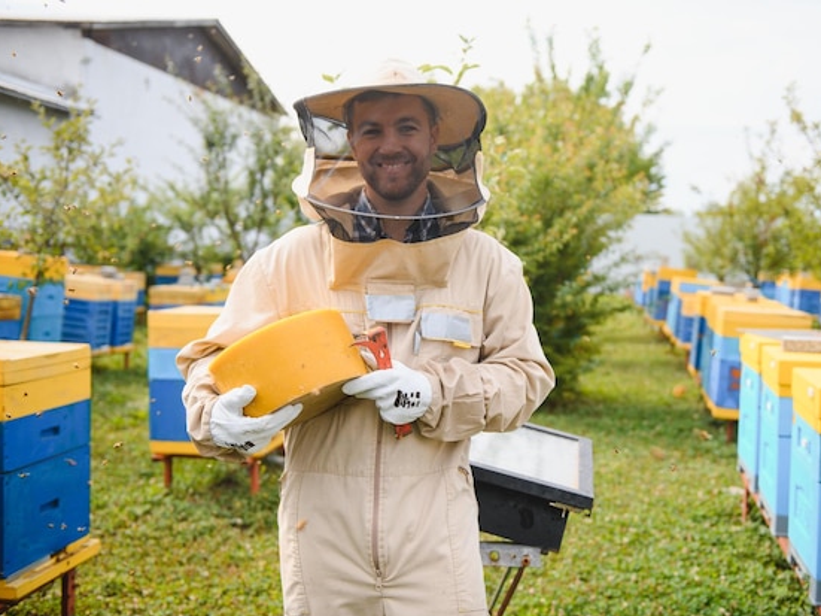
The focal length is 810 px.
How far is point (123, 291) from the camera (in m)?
8.523
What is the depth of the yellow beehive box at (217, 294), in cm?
769.1
